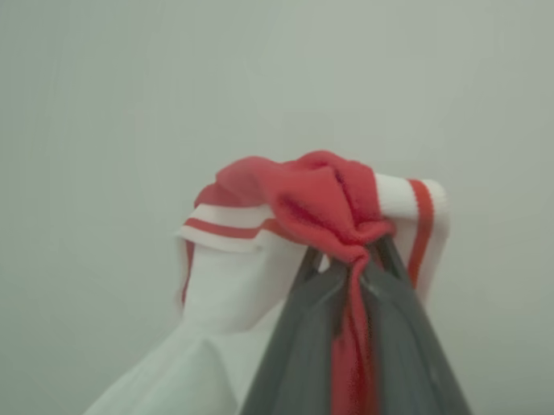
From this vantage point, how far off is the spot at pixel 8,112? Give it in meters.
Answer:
About 0.470 m.
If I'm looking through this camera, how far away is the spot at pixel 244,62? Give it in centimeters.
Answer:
About 43.3 cm.
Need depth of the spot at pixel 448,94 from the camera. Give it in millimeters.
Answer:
About 467 mm.
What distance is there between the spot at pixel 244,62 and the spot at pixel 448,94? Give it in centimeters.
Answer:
About 25.5 cm.
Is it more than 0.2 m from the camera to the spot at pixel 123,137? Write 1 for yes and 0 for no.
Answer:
1
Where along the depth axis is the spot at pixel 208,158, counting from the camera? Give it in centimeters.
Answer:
About 47.3 cm.
